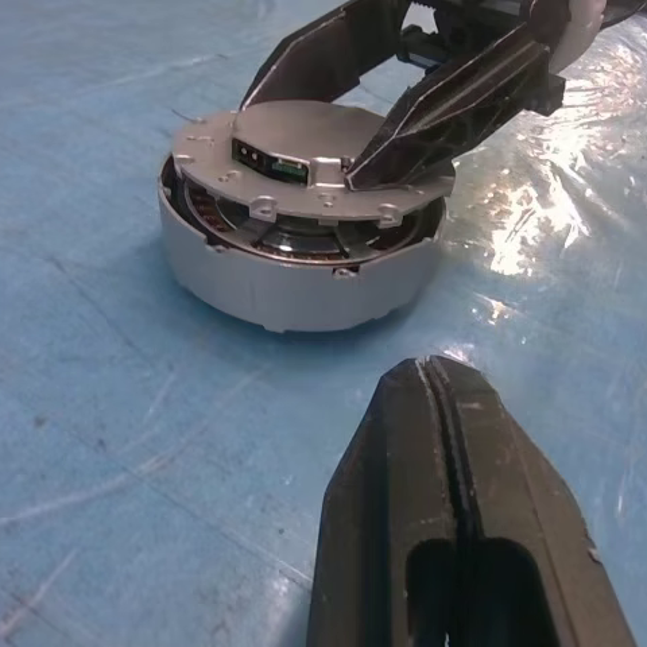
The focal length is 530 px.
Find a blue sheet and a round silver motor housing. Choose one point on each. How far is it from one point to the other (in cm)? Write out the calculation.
Blue sheet: at (139, 445), depth ~ 13.2 cm
Round silver motor housing: at (286, 250), depth ~ 14.2 cm
Gap across the image ~ 6.2 cm
Depth gap = 14.2 - 13.2 = 1.0 cm
Total distance = sqrt(gap across the image**2 + depth gap**2) = sqrt(6.2**2 + 1.0**2) = 6.3 cm
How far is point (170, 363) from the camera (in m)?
0.153
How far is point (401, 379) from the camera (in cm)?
8.5
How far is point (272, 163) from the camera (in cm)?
14.8
